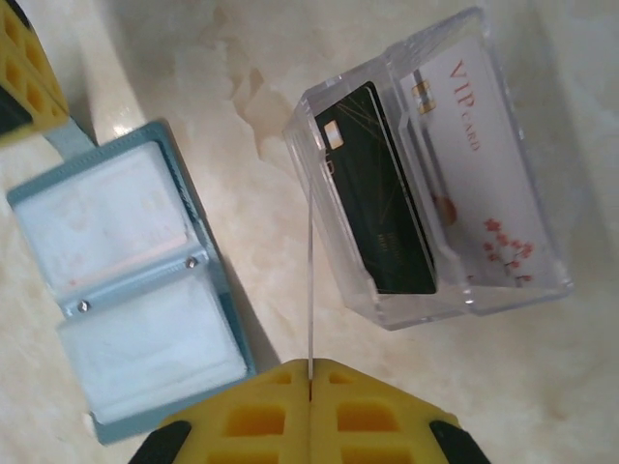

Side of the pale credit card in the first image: right.
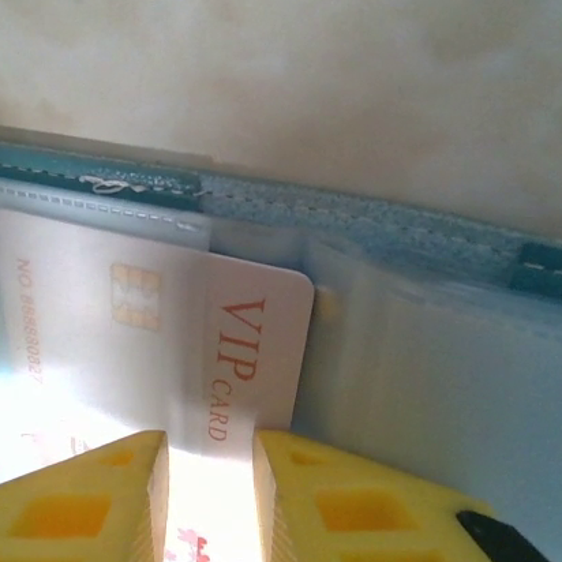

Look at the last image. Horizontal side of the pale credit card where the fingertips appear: right
